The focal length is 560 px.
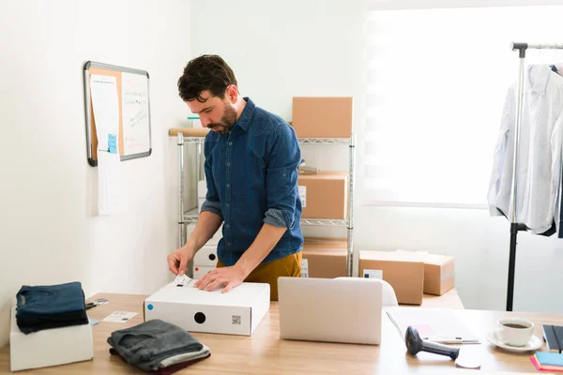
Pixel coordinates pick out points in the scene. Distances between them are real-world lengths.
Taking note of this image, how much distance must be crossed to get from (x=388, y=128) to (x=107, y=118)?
189 cm

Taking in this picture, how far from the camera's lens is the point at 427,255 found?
11.5ft

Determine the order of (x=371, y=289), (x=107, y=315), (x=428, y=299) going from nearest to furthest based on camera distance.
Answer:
(x=371, y=289)
(x=107, y=315)
(x=428, y=299)

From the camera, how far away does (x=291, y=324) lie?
170cm

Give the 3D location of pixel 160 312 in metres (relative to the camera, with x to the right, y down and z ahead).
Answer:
(-0.39, 0.40, 1.80)

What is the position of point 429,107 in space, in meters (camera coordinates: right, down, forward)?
(0.95, -0.52, 3.62)

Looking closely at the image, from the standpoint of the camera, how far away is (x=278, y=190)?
2.07 meters

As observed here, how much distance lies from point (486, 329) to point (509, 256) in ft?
6.04

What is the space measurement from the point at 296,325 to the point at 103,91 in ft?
4.68

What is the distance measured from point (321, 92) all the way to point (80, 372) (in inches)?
102

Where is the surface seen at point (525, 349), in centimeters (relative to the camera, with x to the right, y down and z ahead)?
(71, 47, 164)

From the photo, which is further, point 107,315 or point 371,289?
point 107,315

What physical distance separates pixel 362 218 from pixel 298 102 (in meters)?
0.99

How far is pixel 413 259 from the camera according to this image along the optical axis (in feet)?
10.9

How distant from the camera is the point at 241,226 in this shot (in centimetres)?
218

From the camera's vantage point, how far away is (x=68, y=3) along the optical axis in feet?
7.30

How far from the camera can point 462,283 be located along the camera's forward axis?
375cm

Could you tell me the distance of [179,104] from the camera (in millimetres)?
3523

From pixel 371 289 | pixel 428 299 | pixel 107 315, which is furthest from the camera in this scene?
pixel 428 299

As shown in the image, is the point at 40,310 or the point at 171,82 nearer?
the point at 40,310

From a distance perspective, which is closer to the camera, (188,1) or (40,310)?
(40,310)

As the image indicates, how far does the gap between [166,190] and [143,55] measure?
80cm

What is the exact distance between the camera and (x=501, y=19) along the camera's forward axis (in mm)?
3514
